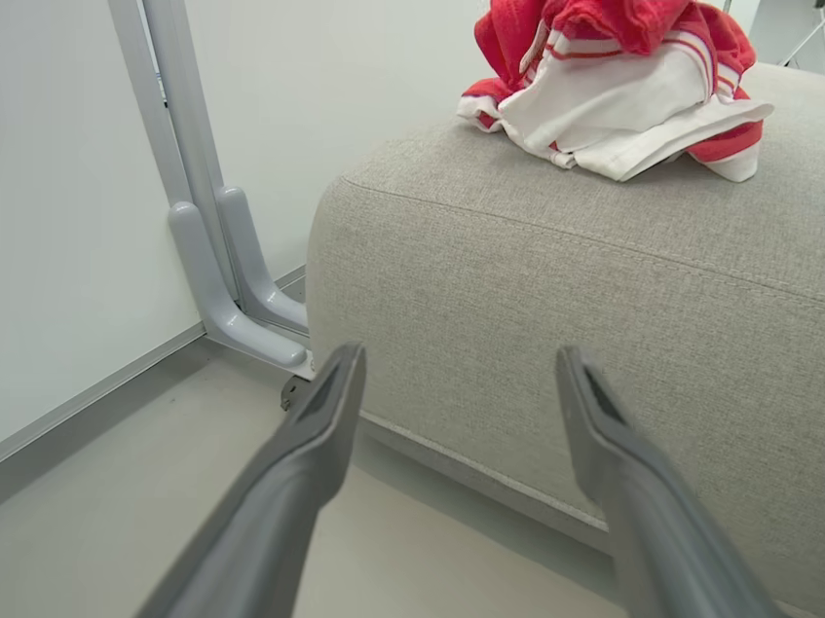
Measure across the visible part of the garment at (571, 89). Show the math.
True size ≈ 19.0 cm
Endpoints: (470, 88), (742, 91)
Apparent size = √((742 - 470)² + (91 - 88)²) = 272 px
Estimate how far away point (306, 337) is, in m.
0.623
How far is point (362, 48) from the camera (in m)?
0.702
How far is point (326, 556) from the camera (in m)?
0.443
